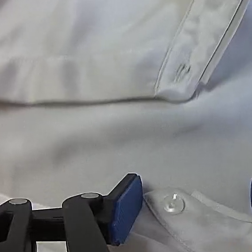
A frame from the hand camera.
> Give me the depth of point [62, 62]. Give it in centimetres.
Roughly 18.9 centimetres from the viewpoint.
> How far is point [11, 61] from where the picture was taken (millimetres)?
About 195 millimetres.
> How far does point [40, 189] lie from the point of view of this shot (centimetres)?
Close to 17.7 centimetres.
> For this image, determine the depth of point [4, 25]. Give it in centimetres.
Approximately 20.2 centimetres.
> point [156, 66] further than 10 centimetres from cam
yes
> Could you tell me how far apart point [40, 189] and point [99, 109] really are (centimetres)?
5.4 centimetres
